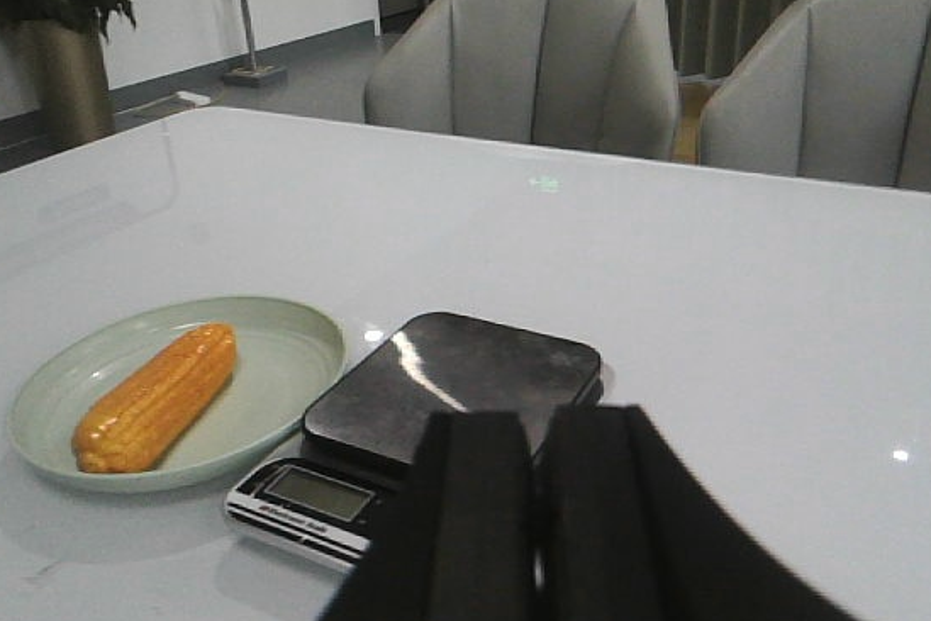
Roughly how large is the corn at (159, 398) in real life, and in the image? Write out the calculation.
True size ~ 12.4 cm
Edge pixels: (87, 471), (230, 328)
Size in pixels = sqrt((230 - 87)**2 + (471 - 328)**2) = 202 px
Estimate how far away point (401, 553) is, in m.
0.079
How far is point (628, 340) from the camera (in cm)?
60.6
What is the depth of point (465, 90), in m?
1.306
